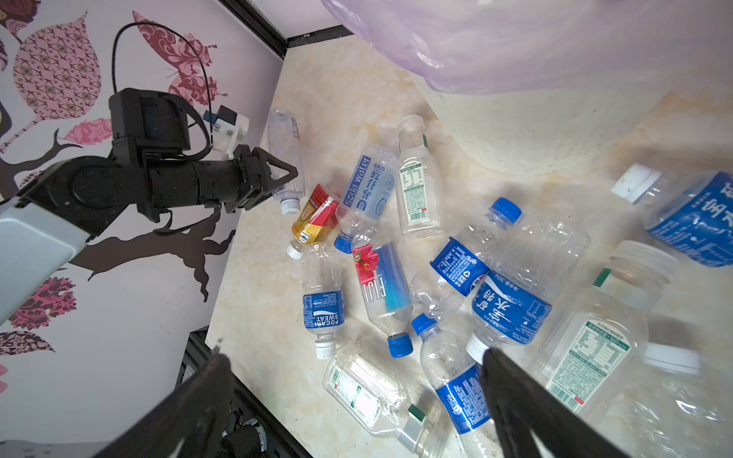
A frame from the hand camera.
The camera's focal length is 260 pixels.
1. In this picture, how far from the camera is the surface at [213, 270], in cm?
67.0 centimetres
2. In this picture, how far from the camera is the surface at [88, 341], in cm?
49.7 centimetres
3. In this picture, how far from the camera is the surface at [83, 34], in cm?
41.4 centimetres
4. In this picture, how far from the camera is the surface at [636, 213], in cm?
26.3 centimetres
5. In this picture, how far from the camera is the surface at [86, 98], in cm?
43.1 centimetres
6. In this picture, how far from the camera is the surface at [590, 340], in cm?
22.2 centimetres
